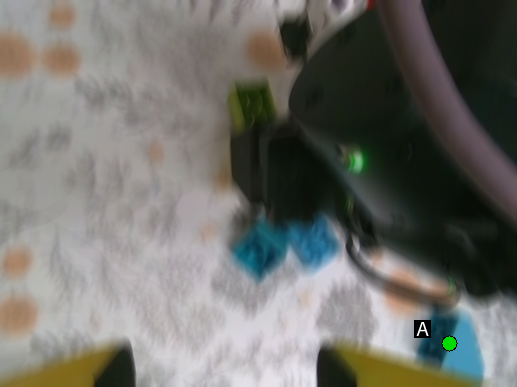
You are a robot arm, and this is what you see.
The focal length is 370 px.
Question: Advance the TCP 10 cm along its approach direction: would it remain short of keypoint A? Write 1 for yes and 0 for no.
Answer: 1

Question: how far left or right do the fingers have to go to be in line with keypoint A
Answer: Right by 18.6 cm.

